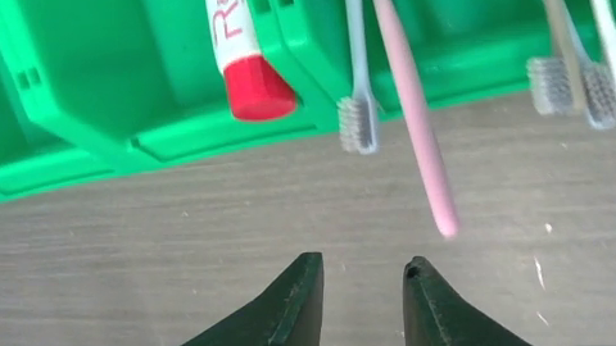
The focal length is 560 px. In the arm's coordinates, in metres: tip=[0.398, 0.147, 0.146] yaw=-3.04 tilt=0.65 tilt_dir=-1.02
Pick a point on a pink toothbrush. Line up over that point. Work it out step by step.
Pink toothbrush: pixel (402, 62)
Going straight down, the gripper lands at: (450, 159)
Gap right in the image: about -0.009 m
Gap up in the image: about 0.050 m
Image right, in the arm's axes = (cos(yaw), sin(yaw)) = (cos(-3.04), sin(-3.04)) = (-0.995, -0.101)
Image up, in the arm's axes = (-sin(yaw), cos(yaw)) = (0.101, -0.995)
Move = gap right * image right + gap up * image up = -0.009 * (-0.995, -0.101) + 0.050 * (0.101, -0.995) = (0.014, -0.049) m
Goal = tip + move = (0.398, 0.147) + (0.014, -0.049) = (0.412, 0.098) m
Distance to move = sqrt(0.014^2 + (-0.049)^2) = 0.051 m
Already lined up (within 0.02 m)? 0.051 >= 0.02, so no
